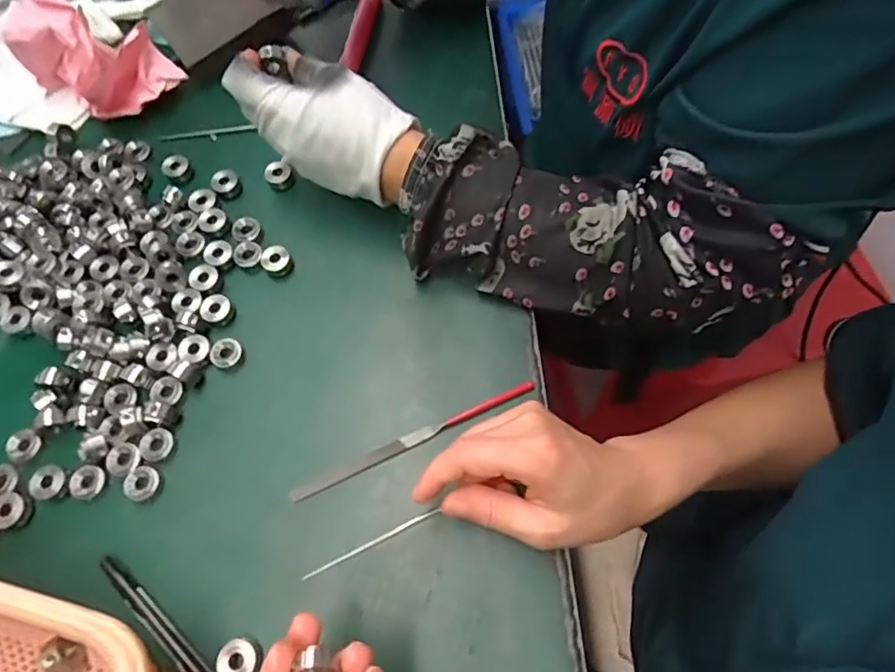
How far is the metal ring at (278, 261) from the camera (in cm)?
37.8
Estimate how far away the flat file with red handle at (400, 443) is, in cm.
32.9
